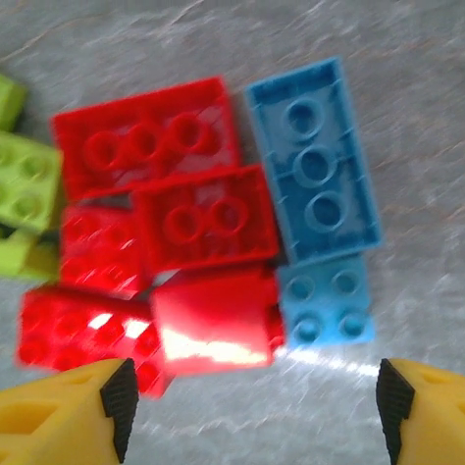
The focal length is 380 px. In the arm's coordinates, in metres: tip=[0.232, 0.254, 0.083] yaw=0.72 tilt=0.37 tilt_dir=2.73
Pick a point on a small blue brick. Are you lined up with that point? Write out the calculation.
Small blue brick: at (331, 299)
Going straight down, the gripper lands at: (275, 319)
Offset right in the picture ≈ 0.019 m
Offset up in the picture ≈ 0.005 m
Picture right, in the arm's axes = (cos(yaw), sin(yaw)) = (cos(0.72), sin(0.72)) = (0.752, 0.659)
Picture up, in the arm's axes = (-sin(yaw), cos(yaw)) = (-0.659, 0.752)
Move = offset right · picture right + offset up · picture up = 0.019 · (0.752, 0.659) + 0.005 · (-0.659, 0.752) = (0.011, 0.016) m
New position = tip + move = (0.232, 0.254) + (0.011, 0.016) = (0.243, 0.270) m
Length of the move = √(0.011² + 0.016²) = 0.019 m
Lined up (within 0.02 m)? 0.019 < 0.02, so yes
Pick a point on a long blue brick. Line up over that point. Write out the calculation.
Long blue brick: at (316, 162)
Going straight down, the gripper lands at: (275, 319)
Offset right in the picture ≈ 0.014 m
Offset up in the picture ≈ 0.053 m
Picture right, in the arm's axes = (cos(yaw), sin(yaw)) = (cos(0.72), sin(0.72)) = (0.752, 0.659)
Picture up, in the arm's axes = (-sin(yaw), cos(yaw)) = (-0.659, 0.752)
Move = offset right · picture right + offset up · picture up = 0.014 · (0.752, 0.659) + 0.053 · (-0.659, 0.752) = (-0.024, 0.049) m
New position = tip + move = (0.232, 0.254) + (-0.024, 0.049) = (0.208, 0.303) m
Length of the move = √((-0.024)² + 0.049²) = 0.055 m
Lined up to begin with (within 0.02 m)? 0.055 ≥ 0.02, so no
